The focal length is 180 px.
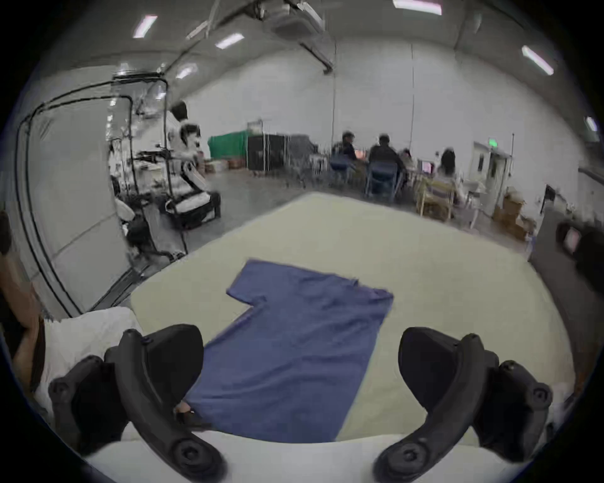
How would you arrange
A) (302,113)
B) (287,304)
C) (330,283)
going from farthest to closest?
(302,113), (330,283), (287,304)

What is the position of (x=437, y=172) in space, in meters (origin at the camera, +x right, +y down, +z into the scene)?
(2.027, -1.043, 2.043)

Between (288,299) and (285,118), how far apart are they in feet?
23.464

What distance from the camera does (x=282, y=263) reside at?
59.1 centimetres

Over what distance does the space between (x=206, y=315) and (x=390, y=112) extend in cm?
629.6

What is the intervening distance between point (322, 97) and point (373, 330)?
22.339 feet

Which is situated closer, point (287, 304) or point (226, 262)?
point (287, 304)

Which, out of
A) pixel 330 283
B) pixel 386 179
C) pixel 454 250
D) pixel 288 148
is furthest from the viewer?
pixel 288 148

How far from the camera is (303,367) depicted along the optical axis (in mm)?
302

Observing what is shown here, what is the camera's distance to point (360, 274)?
1.839 feet

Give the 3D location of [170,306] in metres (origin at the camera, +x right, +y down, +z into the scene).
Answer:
(-0.371, 0.179, 0.393)

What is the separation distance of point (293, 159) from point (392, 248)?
329.1 cm

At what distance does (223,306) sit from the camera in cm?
42.2

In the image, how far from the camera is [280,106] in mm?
5530

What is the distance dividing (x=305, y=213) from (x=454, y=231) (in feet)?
3.532

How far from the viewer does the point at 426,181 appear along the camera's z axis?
7.255ft

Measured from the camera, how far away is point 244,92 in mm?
5368

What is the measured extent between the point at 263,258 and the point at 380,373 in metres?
0.489

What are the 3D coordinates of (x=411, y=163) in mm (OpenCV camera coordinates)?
(2620, -1899, 3530)

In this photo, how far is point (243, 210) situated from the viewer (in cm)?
232.9

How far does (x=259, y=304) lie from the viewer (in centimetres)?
43.8

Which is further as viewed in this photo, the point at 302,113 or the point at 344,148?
the point at 302,113
